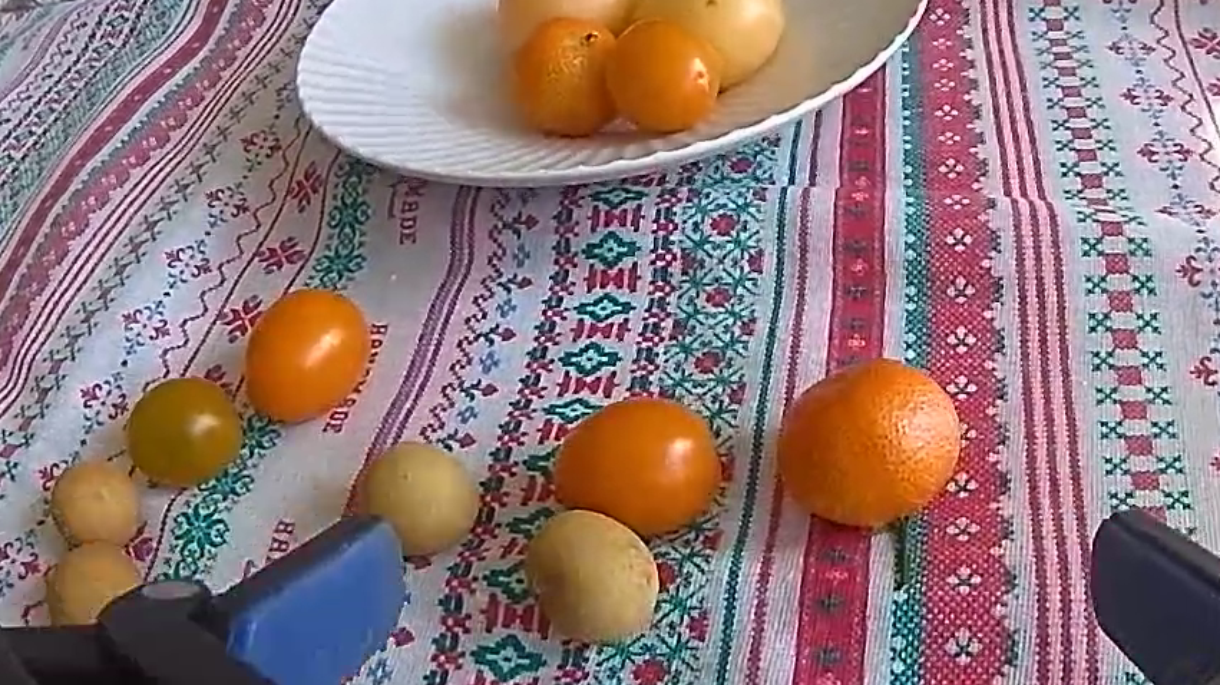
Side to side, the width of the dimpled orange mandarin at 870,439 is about 4.0 centimeters.
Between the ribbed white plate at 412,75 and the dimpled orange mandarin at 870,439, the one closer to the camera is the dimpled orange mandarin.
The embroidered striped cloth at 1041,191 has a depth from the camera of 30.1 centimeters.
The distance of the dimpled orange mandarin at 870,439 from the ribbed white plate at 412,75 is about 22.2 centimeters.
